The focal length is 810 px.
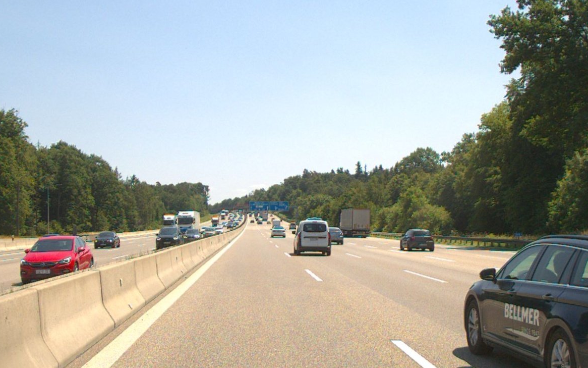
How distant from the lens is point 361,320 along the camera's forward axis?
43.1 ft

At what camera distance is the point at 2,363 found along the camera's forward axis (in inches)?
266

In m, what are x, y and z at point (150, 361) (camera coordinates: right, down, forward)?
(-1.59, 1.87, 8.90)

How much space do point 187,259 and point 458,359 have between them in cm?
1877

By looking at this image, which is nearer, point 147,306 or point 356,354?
point 356,354

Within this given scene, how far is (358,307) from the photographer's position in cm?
1527

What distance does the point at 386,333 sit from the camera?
11561 mm

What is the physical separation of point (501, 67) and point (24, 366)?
69.8 metres

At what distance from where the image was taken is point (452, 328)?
12.4 m

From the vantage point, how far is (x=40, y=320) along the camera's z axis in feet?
26.6

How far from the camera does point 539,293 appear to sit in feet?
26.4

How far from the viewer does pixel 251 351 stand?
975 centimetres

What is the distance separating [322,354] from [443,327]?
340 cm

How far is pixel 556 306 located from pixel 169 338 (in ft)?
17.1

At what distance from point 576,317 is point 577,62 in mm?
61090

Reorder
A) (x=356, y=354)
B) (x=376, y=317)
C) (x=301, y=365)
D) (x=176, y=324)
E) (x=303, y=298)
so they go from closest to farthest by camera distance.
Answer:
(x=301, y=365), (x=356, y=354), (x=176, y=324), (x=376, y=317), (x=303, y=298)

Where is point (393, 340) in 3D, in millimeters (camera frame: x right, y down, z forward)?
(1329, 2000, 10885)

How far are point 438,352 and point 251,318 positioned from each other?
4.11 meters

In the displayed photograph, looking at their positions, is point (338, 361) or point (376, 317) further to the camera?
point (376, 317)

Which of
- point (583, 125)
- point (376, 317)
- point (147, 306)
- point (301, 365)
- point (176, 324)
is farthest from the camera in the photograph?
point (583, 125)

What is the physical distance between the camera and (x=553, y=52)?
66263 millimetres

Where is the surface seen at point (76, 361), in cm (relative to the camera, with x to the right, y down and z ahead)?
(-237, 185, 875)
